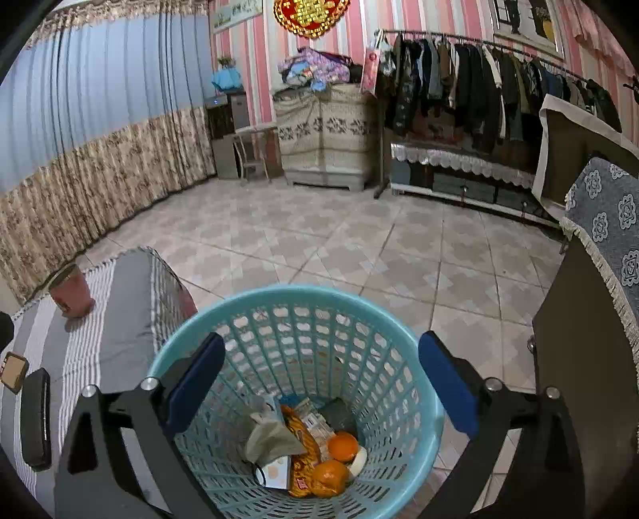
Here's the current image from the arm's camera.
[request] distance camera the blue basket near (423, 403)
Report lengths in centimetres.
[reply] 16.0
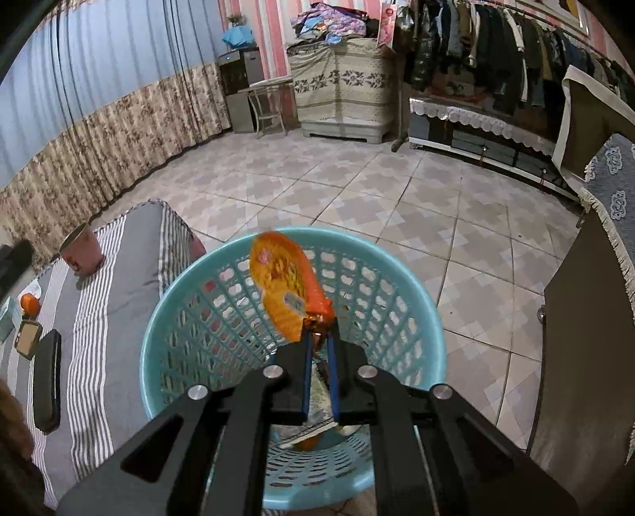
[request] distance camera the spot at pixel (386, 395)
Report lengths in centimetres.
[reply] 6.4
